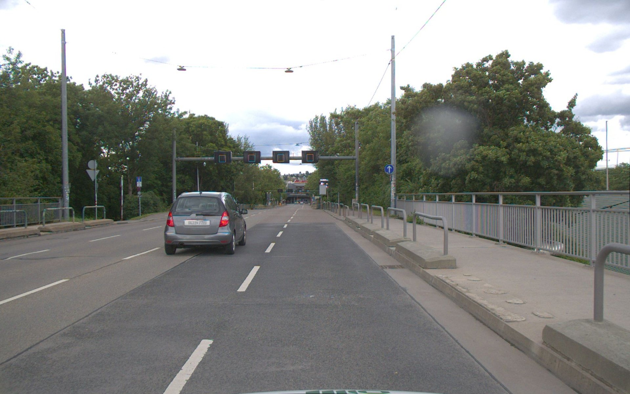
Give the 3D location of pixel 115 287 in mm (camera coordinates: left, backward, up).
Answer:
(3372, -8713, -1461)

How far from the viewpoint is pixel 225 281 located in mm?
9329

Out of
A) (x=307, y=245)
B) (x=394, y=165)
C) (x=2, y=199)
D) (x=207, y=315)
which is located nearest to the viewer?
(x=207, y=315)

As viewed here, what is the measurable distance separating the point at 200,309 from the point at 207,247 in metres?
5.52

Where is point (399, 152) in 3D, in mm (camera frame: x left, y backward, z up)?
(-5665, -37861, 2800)

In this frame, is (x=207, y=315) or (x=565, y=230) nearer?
(x=207, y=315)

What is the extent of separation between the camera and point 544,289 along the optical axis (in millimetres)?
7445

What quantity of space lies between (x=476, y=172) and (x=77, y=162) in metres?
40.2

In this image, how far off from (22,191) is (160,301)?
978 inches

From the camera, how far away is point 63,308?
7167 mm

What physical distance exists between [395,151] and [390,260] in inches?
1077

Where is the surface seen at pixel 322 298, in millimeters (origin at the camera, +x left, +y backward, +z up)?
(-35, -7820, -1469)

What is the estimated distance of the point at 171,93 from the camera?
58090 millimetres

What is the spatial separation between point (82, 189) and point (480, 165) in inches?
2124

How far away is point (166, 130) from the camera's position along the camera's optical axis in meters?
54.3

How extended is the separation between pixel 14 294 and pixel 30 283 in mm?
1141

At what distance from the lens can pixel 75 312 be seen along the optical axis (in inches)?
270

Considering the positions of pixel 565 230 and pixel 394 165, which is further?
pixel 394 165

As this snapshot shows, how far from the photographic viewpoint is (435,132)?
1110 inches

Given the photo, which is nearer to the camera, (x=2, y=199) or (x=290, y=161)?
(x=2, y=199)

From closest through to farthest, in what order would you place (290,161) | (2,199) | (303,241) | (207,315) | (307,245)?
(207,315), (307,245), (303,241), (2,199), (290,161)

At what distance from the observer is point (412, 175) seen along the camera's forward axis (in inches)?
1378

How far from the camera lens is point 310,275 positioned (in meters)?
10.0
